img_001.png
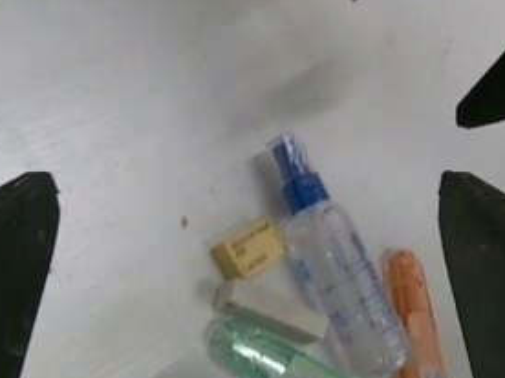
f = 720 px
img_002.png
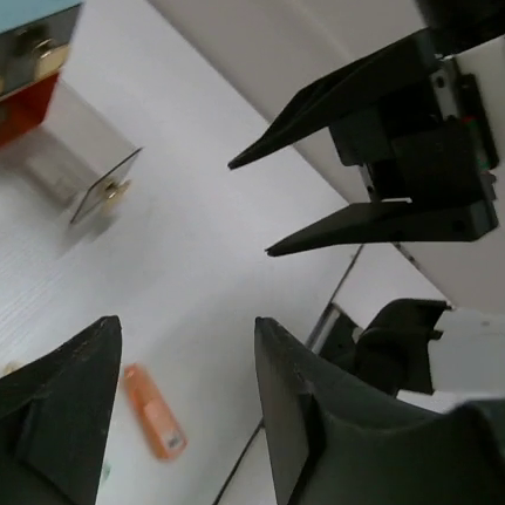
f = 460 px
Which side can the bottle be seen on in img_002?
Left
